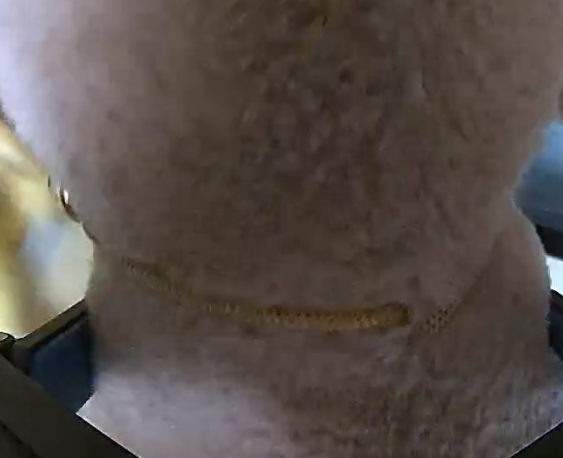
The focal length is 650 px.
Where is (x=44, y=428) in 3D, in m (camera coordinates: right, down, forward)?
(-0.030, 0.026, 0.077)

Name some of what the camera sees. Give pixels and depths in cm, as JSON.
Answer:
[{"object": "tan plush bear", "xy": [306, 56], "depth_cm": 9.0}]

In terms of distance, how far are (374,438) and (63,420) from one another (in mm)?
51

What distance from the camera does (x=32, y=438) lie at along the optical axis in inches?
2.93

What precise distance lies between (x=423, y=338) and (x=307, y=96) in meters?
0.04

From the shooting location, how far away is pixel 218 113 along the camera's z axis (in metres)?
0.09

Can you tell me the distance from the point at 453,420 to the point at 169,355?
0.05 meters

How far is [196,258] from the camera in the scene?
0.338 ft

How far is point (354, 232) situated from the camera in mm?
99

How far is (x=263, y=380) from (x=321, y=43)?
0.177 ft

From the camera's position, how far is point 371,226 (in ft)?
0.32

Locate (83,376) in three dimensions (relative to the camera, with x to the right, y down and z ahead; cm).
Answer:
(-3.5, 2.7, 11.2)

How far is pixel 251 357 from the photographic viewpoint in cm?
10.5

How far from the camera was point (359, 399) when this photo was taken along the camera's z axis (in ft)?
0.34

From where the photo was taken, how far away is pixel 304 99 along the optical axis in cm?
9.2
